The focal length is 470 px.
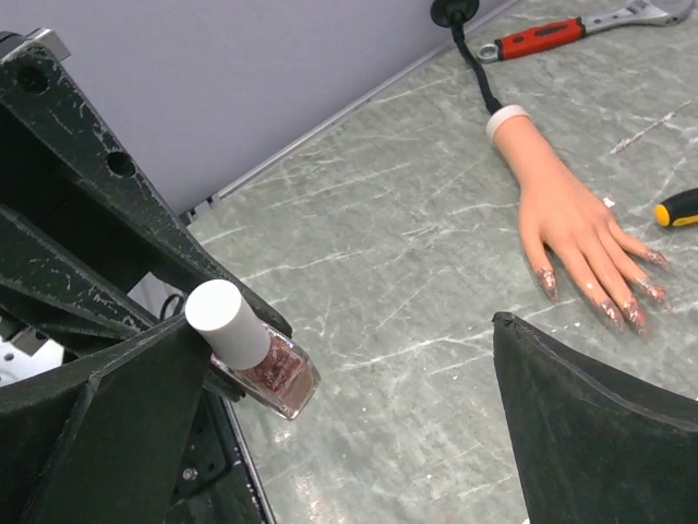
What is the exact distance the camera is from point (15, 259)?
142 millimetres

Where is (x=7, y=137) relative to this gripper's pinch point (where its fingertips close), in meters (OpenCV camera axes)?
(-0.108, -0.057, 0.002)

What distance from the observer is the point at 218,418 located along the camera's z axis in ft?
1.584

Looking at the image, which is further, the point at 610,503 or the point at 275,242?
the point at 275,242

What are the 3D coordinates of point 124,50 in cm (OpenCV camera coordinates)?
(-24.9, -23.5, 53.1)

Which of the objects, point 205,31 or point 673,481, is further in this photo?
point 205,31

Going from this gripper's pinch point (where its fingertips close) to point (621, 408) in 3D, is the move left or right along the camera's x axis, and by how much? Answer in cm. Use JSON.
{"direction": "right", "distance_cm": 4.1}

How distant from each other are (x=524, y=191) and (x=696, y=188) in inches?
5.95

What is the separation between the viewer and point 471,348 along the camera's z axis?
439 mm

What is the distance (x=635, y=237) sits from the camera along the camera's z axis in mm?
438

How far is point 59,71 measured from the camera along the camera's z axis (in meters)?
0.146

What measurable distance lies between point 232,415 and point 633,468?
46.6 centimetres

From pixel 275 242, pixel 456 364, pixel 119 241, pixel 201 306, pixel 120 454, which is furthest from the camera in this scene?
pixel 275 242

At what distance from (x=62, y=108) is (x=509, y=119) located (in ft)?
1.479

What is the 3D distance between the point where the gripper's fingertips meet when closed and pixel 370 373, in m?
0.324

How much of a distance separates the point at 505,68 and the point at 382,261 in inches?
12.33

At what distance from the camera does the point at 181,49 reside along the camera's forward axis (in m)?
0.558

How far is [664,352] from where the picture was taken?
1.255 feet

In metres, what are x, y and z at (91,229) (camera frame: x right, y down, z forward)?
(-0.097, -0.012, 0.180)

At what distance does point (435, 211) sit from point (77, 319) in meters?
0.419

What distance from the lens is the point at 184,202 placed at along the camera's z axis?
2.293ft

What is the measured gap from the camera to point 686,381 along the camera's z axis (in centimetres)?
36.6

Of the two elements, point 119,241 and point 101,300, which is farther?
point 119,241

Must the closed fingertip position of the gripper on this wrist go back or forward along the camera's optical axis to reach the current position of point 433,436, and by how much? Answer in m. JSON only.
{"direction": "forward", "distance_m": 0.263}

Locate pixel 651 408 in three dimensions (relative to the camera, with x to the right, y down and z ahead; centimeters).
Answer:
(4.6, 2.2, 6.9)

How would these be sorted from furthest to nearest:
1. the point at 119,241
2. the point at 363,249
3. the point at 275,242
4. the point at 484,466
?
the point at 275,242 → the point at 363,249 → the point at 484,466 → the point at 119,241

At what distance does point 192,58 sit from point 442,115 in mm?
313
